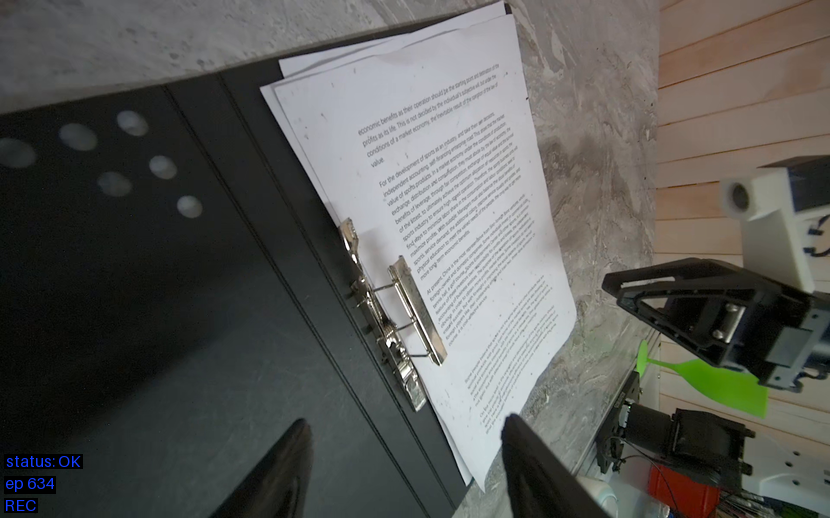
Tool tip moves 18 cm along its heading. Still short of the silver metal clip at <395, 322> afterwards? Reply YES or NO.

NO

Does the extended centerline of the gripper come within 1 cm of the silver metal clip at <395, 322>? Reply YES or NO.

NO

